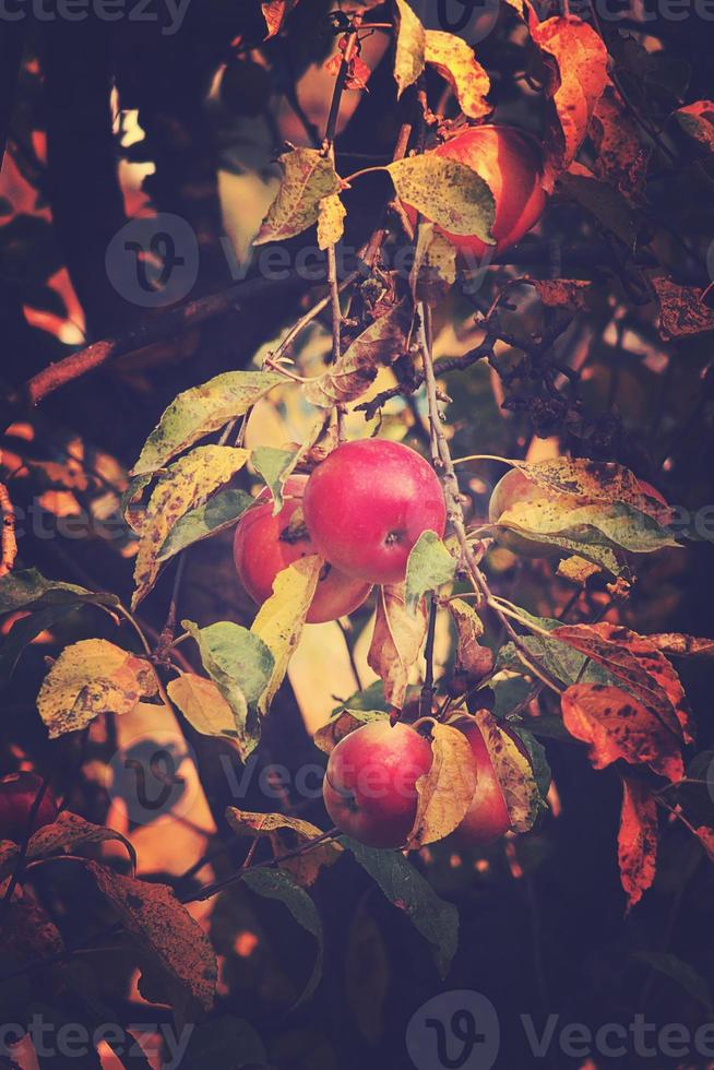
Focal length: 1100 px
[request] If I'm looking through this camera, how far away is the yellow leaf seen at x=179, y=502?
[reply] About 495 millimeters.
[request] If I'm looking through this camera, how far away is the curled leaf seen at x=285, y=618?
[reply] About 495 millimeters.
[request] If I'm looking through this camera, how far away is the orange autumn leaf seen at x=572, y=83?
[reply] About 522 millimeters.
